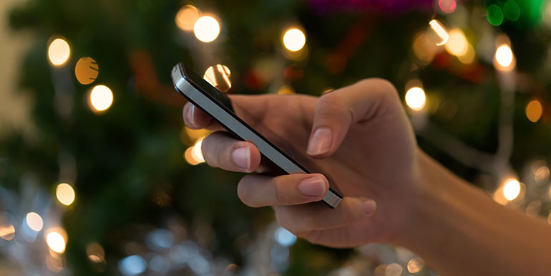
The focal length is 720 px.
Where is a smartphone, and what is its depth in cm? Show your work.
Position in the image: (247, 127)
Edge pixels: (172, 70), (341, 199)
Apparent size = √((341 - 172)² + (199 - 70)²) = 213 px
Actual size ≈ 11.0 cm
Depth = focal length · actual size / apparent size = 720 · 11.0 / 213 = 37.2 cm
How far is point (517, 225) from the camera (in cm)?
49.1
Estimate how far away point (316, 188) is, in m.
0.372
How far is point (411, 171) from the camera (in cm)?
48.6
